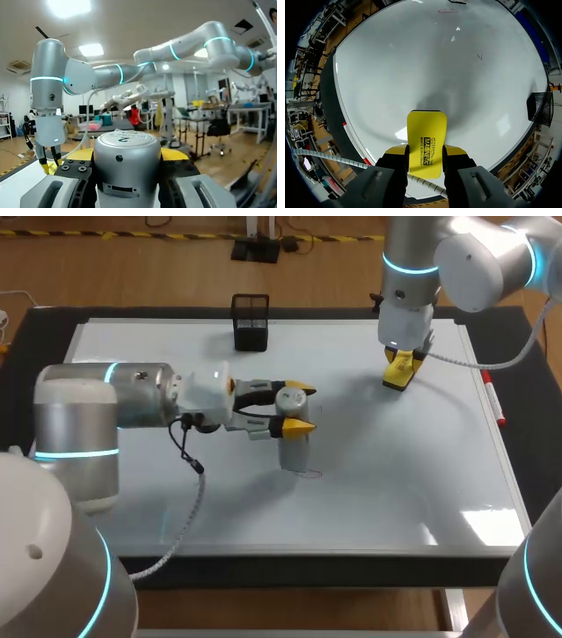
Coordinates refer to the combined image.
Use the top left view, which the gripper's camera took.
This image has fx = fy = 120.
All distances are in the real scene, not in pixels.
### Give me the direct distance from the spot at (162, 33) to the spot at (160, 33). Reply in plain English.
The spot at (162, 33) and the spot at (160, 33) sit about 6 centimetres from each other.

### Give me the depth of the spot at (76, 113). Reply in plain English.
The estimated depth of the spot at (76, 113) from the camera is 481 centimetres.

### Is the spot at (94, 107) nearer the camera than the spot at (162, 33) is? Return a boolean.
False

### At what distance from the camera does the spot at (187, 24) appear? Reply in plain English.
From the lens, the spot at (187, 24) is about 207 centimetres away.

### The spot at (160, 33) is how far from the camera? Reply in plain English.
In camera coordinates, the spot at (160, 33) has a depth of 243 centimetres.

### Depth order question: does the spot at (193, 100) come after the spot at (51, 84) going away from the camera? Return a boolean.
True

